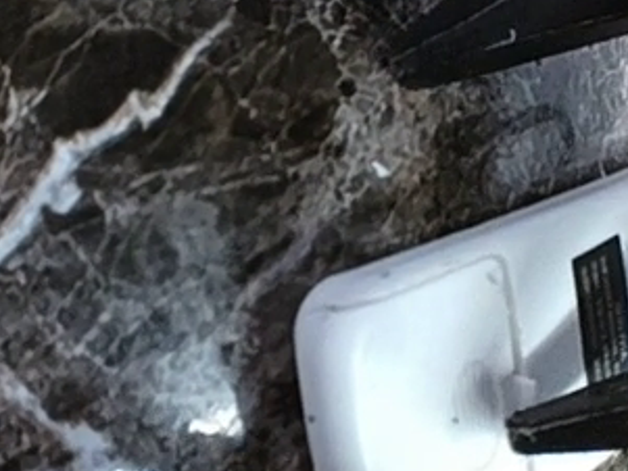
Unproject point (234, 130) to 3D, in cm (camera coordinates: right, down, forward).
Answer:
(-1.2, -1.6, 10.6)

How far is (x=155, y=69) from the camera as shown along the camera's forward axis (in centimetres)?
9.9

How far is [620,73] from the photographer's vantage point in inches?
6.44

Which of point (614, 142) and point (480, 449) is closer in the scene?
point (480, 449)

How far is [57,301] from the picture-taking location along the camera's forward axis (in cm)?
9.2

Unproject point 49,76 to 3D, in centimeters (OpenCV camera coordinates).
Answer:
(-3.6, -2.1, 9.1)

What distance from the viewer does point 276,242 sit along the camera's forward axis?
110 mm

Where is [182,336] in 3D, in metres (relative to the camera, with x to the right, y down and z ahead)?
(-0.019, 0.015, 0.102)

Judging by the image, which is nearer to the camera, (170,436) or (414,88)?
(170,436)

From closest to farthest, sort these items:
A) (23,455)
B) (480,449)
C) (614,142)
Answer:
(23,455) → (480,449) → (614,142)

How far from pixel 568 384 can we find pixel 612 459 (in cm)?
5.7

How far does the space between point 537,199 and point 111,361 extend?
0.09 metres

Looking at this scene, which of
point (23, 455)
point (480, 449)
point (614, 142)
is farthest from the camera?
point (614, 142)

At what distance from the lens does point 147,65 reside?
9.9 cm

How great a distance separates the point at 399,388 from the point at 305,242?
1.09 inches

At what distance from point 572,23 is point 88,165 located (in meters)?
0.09

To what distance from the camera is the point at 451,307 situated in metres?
0.11

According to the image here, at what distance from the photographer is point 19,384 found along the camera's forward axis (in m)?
0.09

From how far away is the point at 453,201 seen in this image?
0.13 m

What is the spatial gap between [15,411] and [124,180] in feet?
0.12

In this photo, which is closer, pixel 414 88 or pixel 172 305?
pixel 172 305

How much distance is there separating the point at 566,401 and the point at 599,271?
3.1 cm

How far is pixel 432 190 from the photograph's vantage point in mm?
128
